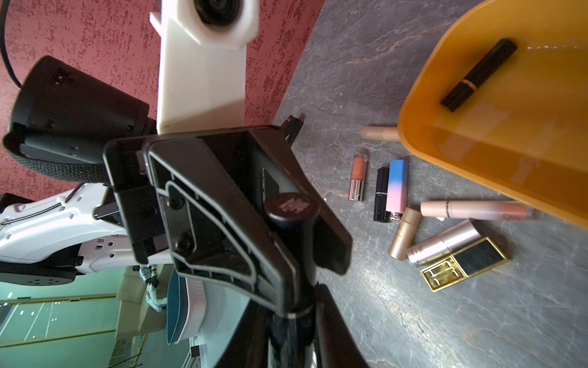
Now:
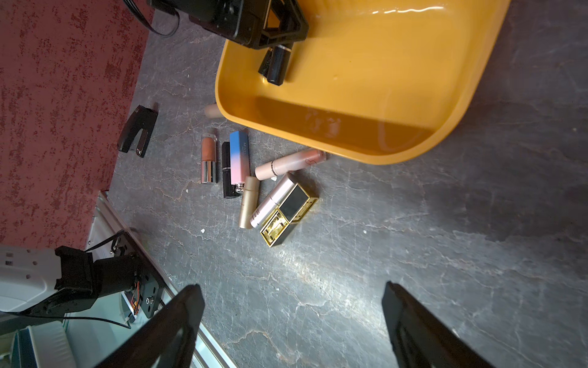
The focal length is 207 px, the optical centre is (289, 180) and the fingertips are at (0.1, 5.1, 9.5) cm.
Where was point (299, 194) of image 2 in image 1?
[486, 250]
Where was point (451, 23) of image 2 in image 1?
out of view
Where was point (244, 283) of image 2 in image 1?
[382, 310]
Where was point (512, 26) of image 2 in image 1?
out of view
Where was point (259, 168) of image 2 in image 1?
[427, 204]
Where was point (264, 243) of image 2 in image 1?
[417, 281]
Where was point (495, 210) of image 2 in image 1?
out of view
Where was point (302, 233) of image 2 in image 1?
[476, 290]
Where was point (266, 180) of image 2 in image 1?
[430, 218]
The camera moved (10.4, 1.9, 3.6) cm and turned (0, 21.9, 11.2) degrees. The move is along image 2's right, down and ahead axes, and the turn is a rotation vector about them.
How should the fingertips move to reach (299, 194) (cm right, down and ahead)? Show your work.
In image 1: (486, 250)
Lens distortion: small
Corrected for the turn = (486, 250) rotated by (0, -21.9, -11.2) degrees = (378, 210)
Parallax in x = 378 - 299 = 79 px
Pixels from centre = 378 - 289 = 89 px
Depth = (focal length · move right - pixels from centre · move ahead) / parallax = (207 · 10.4 - 89 · 3.6) / 79 = (2152.8 - 320.4) / 79 = 1832.4 / 79 = 23.2 cm
Right of the camera = (x - centre x) · depth / focal length = (299 - 289) · 23.2 / 207 = 1.1 cm
Down from the camera = (y - centre y) · depth / focal length = (194 - 180) · 23.2 / 207 = 1.6 cm
Offset = (right, down, depth) - fingertips = (1.1, 1.6, 23.2) - (0.1, 5.1, 9.5) = (1.0, -3.5, 13.7) cm
Between the fingers? no
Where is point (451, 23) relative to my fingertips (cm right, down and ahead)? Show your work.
In image 1: out of view, so can't triangulate
Estimated depth ≈ 18.0 cm
Right of the camera ≈ 14.1 cm
Down from the camera ≈ -12.8 cm
Offset = (right, down, depth) - fingertips = (14.1, -12.8, 18.0) - (0.1, 5.1, 9.5) = (14.0, -17.9, 8.5) cm
Between the fingers? no
